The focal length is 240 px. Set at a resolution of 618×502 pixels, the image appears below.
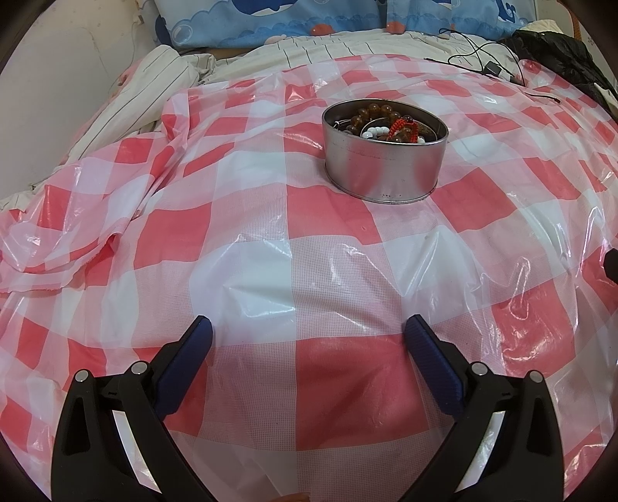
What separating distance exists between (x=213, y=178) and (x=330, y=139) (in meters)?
0.096

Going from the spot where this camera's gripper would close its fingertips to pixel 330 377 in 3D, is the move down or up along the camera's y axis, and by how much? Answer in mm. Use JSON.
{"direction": "down", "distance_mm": 20}

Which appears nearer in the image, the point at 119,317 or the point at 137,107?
the point at 119,317

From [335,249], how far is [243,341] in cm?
6.6

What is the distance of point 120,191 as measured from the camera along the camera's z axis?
180mm

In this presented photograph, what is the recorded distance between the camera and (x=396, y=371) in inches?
3.55

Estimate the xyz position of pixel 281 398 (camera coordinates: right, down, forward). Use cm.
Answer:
(-1.1, 6.5, 9.1)

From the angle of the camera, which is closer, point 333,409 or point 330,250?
point 333,409

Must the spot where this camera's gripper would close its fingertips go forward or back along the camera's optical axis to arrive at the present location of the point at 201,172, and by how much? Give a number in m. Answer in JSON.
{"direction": "forward", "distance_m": 0.054}

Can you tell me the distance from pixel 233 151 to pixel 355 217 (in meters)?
0.127

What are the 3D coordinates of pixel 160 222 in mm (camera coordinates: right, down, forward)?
(-110, -22, 153)

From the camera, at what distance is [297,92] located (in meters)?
0.348

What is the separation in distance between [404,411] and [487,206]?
14.3 cm

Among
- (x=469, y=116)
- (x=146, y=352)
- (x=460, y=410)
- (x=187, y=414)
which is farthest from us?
(x=469, y=116)

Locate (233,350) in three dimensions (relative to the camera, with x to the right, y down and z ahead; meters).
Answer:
(-0.038, 0.050, 0.109)

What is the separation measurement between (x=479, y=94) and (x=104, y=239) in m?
0.487

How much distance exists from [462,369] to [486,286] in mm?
63

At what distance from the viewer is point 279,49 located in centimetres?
51.5

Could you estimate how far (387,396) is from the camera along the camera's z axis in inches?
3.31

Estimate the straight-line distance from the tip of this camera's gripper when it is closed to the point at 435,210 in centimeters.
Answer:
10.9

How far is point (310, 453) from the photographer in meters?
0.072

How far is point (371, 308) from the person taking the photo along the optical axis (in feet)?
0.347

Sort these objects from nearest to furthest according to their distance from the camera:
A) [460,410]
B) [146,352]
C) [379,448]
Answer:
[460,410], [379,448], [146,352]

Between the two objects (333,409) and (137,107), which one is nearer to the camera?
(333,409)

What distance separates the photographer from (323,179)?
17.2cm

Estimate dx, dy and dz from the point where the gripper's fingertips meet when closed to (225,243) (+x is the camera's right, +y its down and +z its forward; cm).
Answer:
(-4.9, -4.0, 0.5)

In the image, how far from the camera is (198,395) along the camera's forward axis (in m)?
0.099
